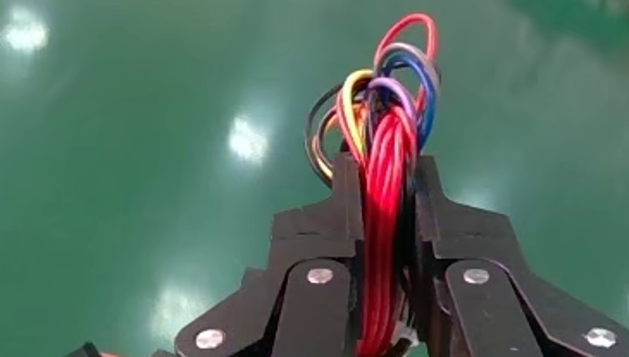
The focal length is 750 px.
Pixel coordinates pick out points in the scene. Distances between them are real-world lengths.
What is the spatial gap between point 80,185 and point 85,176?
4.2 centimetres

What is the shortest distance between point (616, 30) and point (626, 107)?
1.063 metres

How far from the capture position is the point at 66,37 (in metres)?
2.467

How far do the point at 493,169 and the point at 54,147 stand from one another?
5.550ft

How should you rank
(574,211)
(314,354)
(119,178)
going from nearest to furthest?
(314,354) → (119,178) → (574,211)

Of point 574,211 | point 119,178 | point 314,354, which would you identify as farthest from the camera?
point 574,211

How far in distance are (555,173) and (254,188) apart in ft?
4.934

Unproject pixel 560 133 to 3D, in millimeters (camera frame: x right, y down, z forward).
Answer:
(1150, -209, 3472)

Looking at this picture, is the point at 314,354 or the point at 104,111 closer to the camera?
the point at 314,354

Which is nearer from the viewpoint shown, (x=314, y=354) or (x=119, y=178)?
(x=314, y=354)

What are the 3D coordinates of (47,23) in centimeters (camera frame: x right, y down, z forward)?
(-87.5, -50.9, 247.9)

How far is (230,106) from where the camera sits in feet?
8.340

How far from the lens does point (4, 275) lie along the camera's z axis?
1748 millimetres

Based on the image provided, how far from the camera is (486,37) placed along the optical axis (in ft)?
12.797

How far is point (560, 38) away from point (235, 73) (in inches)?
95.25

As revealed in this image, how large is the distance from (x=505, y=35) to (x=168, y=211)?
2560mm

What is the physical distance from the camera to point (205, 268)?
2000 millimetres

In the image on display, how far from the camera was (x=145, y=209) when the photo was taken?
2.063 metres

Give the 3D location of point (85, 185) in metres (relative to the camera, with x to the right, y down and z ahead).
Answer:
(-0.616, 0.018, 2.039)

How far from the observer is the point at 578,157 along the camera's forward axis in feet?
11.036

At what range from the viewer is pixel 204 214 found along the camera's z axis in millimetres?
2134

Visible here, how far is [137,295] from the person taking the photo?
1.854 meters
